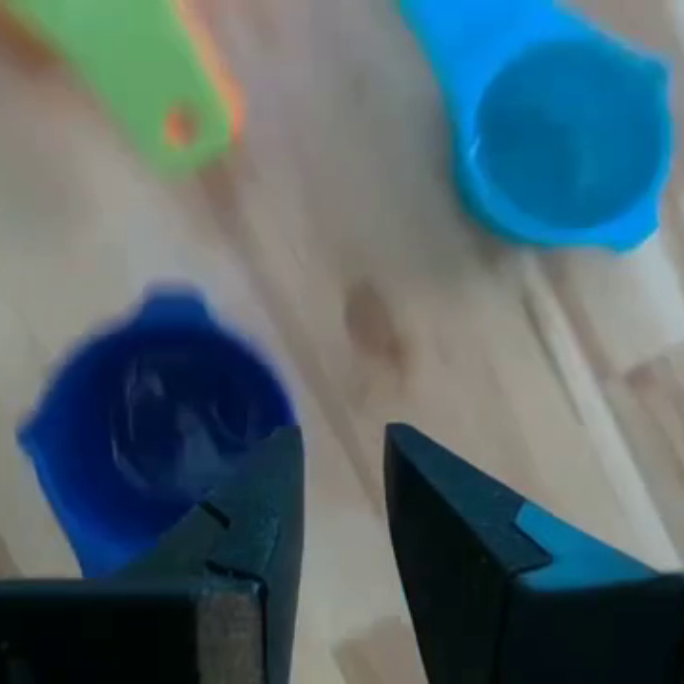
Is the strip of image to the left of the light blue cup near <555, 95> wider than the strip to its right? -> yes
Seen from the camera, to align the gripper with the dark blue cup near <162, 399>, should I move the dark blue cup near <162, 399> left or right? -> right
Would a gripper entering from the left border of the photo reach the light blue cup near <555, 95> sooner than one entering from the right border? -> no
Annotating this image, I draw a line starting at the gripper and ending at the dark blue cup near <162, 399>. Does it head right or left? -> left
